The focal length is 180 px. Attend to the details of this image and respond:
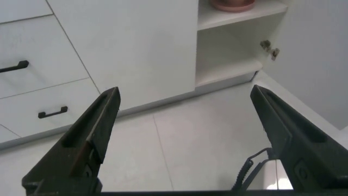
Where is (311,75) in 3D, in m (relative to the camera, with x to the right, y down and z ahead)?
(0.509, -0.095, 0.651)

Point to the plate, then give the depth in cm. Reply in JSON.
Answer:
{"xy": [231, 7], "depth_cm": 62.3}

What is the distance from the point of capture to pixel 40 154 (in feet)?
2.495

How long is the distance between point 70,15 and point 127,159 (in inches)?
21.34

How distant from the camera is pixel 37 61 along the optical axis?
49.7 centimetres

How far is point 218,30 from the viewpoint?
1.074 m

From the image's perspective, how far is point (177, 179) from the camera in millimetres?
666

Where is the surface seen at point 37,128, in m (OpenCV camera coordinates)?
(-0.542, 0.108, 0.697)

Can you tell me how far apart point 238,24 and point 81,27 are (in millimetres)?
754

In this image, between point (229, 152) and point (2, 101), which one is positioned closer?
point (2, 101)

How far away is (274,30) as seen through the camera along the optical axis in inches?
28.57

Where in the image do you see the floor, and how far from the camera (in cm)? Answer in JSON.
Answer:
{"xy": [179, 142], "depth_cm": 76.6}

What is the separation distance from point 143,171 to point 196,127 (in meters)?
0.292

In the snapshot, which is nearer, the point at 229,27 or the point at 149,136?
the point at 149,136

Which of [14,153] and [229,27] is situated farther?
[229,27]

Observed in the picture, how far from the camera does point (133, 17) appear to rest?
19.05 inches

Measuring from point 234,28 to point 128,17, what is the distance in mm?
667

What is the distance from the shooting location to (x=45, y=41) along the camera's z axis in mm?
463

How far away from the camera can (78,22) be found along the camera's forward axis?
17.79 inches
